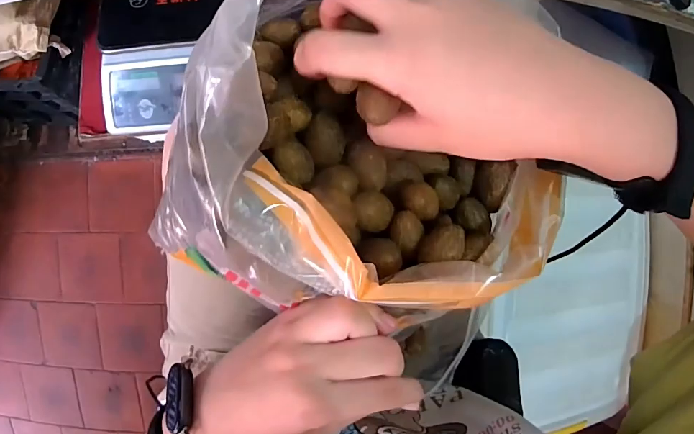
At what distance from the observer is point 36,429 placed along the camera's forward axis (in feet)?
2.542

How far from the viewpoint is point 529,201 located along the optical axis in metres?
0.240

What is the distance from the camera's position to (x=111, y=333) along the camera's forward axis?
825 mm

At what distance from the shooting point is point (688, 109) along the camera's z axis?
16.3 cm

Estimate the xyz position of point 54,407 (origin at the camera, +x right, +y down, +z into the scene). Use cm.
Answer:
(-66.5, 46.3, 78.9)

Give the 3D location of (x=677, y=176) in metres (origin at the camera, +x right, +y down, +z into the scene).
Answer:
(0.154, -0.014, 0.163)

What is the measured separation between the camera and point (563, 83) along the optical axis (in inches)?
6.38

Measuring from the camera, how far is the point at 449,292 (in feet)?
0.659

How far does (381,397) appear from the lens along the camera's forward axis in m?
0.209

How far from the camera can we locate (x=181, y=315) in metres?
0.400

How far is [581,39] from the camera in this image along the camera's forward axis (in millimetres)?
651
